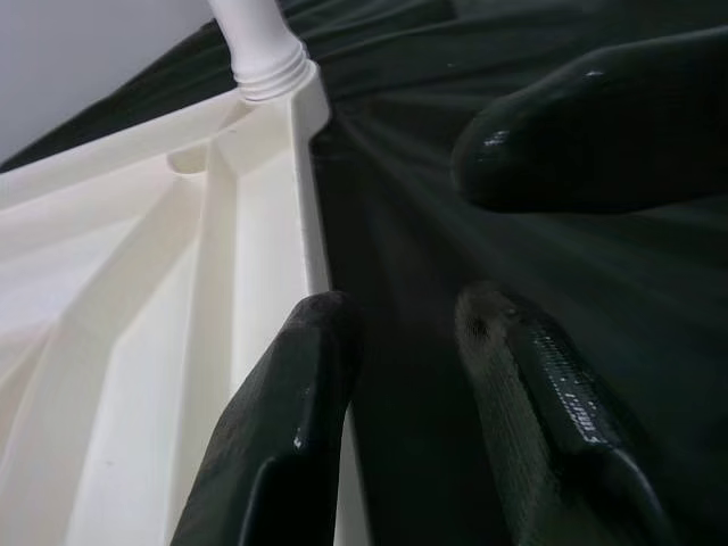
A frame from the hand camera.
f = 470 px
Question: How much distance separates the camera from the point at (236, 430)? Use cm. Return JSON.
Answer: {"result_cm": 6.2}

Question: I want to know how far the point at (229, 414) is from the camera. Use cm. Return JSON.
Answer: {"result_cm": 6.7}

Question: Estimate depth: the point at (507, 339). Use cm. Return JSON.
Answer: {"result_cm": 7.1}

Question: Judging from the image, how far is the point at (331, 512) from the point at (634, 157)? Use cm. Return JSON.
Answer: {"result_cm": 7.5}

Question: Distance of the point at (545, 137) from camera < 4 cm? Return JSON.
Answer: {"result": false}

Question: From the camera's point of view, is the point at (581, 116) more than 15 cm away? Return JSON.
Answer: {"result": false}

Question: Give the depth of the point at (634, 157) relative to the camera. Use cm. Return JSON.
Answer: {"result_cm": 7.9}

